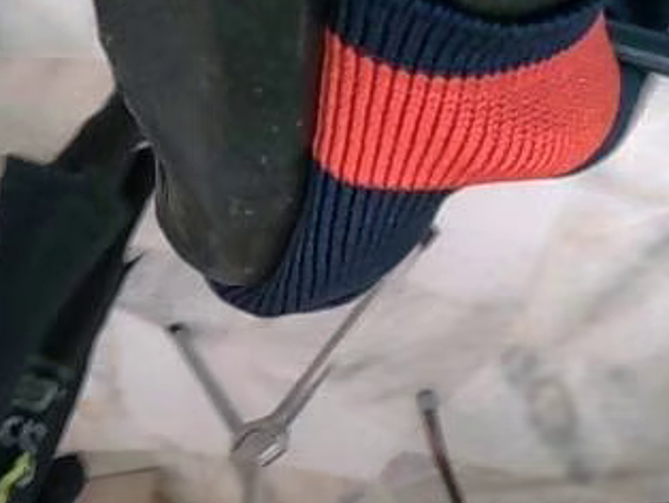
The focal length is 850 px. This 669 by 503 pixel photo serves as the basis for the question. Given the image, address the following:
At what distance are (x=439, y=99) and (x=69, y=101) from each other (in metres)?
1.075

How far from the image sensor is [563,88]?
0.070 m

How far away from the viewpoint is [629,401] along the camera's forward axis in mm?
1315

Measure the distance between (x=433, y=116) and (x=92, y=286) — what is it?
724 millimetres

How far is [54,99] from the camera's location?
3.511 ft

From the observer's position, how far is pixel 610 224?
1.114 m

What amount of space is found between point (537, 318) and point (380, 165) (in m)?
1.190

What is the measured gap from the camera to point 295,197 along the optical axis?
0.239ft

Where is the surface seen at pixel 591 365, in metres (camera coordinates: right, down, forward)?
(0.369, 0.169, 1.272)

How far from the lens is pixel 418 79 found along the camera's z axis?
0.068 meters

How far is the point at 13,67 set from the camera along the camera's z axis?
3.436 ft

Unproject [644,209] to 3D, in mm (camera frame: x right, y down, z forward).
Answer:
(374, -47, 1098)

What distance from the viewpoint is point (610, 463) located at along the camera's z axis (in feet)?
4.639

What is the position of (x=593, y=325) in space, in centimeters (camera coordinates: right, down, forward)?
(35.5, 10.5, 122.2)

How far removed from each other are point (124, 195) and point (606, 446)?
0.963 metres

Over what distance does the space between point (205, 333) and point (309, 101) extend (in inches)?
49.61

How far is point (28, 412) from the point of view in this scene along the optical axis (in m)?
0.683
